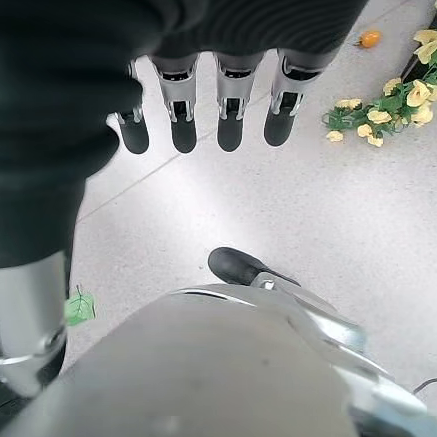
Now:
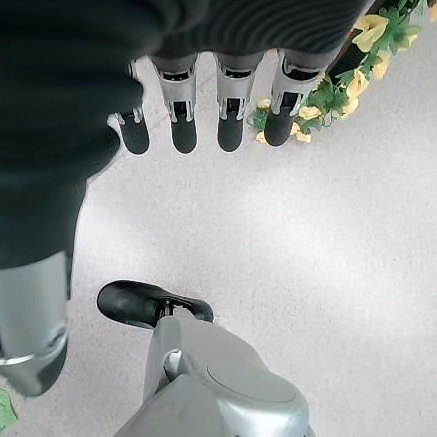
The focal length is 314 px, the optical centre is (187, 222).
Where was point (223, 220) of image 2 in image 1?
[277, 207]
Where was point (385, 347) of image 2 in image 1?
[415, 363]
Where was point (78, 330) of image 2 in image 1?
[144, 267]
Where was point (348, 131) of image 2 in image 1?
[434, 141]
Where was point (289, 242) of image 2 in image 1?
[337, 239]
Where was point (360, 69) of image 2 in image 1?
[423, 79]
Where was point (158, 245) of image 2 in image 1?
[216, 217]
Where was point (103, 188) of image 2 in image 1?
[184, 164]
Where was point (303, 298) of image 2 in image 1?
[338, 293]
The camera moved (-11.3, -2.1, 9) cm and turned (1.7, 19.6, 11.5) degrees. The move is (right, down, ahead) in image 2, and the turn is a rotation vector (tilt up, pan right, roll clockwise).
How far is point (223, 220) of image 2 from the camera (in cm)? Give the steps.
Match in image 1: (277, 207)
Lens distortion: small
Without the rotation = (277, 207) rotated by (-1.7, -19.6, -11.5) degrees = (164, 210)
Parallax in x = 164 - 223 = -59 px
Pixels from centre = 164 - 187 = -23 px
Depth = (focal length · move right - pixels from centre · move ahead) / parallax = (314 · (-11.3) - (-23) · 9) / (-59) = (-3548.2 - (-207)) / (-59) = -3341.2 / (-59) = 56.6 cm
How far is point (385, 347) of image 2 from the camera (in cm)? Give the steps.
Match in image 1: (415, 363)
Lens distortion: small
Without the rotation = (415, 363) rotated by (-1.7, -19.6, -11.5) degrees = (301, 318)
Parallax in x = 301 - 385 = -84 px
Pixels from centre = 301 - 187 = 114 px
Depth = (focal length · move right - pixels from centre · move ahead) / parallax = (314 · (-11.3) - 114 · 9) / (-84) = (-3548.2 - 1026) / (-84) = -4574.2 / (-84) = 54.5 cm
